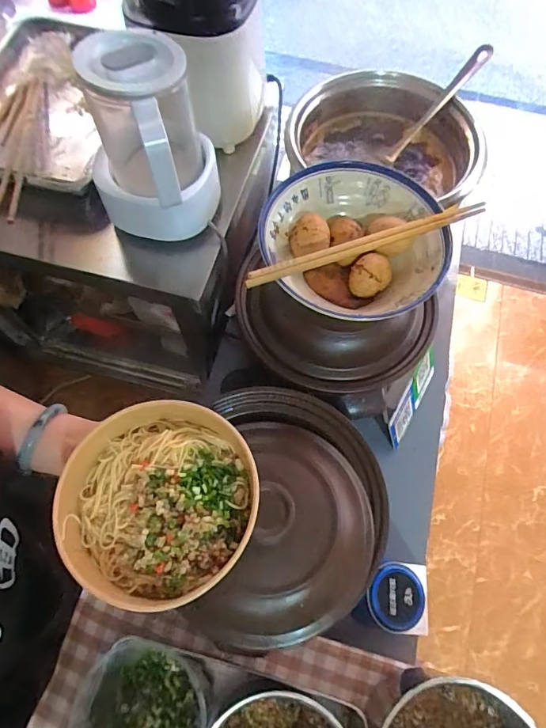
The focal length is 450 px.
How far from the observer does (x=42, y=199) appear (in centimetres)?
73.5

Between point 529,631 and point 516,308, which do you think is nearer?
point 529,631

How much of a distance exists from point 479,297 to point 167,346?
1.02 metres

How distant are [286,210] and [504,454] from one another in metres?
1.11

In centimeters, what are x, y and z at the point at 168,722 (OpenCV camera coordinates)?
(-11.3, 38.5, 47.9)

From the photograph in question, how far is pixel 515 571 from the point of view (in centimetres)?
118.9

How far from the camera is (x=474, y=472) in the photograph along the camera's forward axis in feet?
4.17

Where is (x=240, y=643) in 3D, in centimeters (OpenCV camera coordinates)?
(-3.0, 26.5, 42.1)

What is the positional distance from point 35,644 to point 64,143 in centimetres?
72.8

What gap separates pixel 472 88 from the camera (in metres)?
2.22

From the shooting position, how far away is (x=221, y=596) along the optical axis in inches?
16.19

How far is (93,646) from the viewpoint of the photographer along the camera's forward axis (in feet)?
1.71

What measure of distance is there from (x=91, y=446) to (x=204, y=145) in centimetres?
47.4

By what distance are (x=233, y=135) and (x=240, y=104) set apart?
0.05 m

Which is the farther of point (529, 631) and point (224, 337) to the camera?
point (529, 631)

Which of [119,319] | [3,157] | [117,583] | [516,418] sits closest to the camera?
[117,583]

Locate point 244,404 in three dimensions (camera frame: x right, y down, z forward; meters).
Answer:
(-0.034, 0.048, 0.525)

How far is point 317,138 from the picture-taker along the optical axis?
0.74m

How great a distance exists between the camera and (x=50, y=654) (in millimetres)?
492

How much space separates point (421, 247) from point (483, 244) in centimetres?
147.5

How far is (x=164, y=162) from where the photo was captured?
0.52 m

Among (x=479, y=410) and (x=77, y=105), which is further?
(x=479, y=410)

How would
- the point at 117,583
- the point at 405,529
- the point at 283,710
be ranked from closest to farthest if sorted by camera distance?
the point at 117,583 → the point at 283,710 → the point at 405,529
